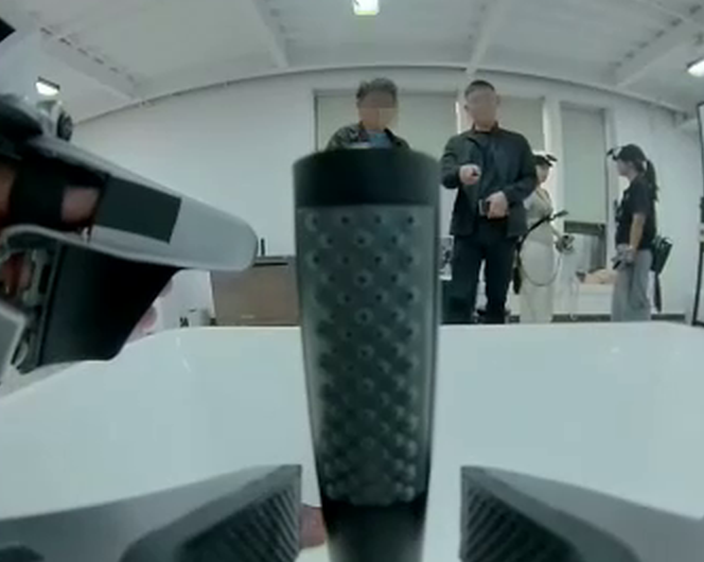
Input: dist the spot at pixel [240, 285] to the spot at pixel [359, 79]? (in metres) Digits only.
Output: 2.4
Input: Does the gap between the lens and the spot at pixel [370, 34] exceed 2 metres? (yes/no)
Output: Yes.
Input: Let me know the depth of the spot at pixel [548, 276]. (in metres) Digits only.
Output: 2.3
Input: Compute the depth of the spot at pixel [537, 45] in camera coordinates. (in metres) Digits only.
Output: 2.5
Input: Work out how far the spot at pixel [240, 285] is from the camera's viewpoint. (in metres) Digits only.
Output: 2.8
